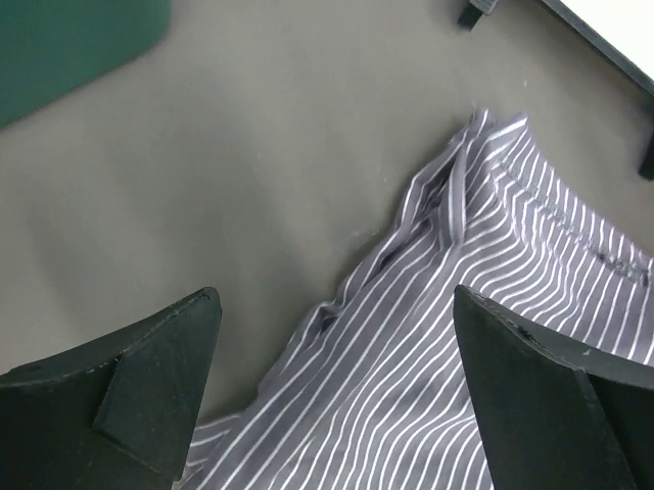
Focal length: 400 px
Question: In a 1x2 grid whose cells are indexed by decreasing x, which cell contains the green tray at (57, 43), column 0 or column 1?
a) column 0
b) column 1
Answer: b) column 1

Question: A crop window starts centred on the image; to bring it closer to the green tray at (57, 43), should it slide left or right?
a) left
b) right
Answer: a) left

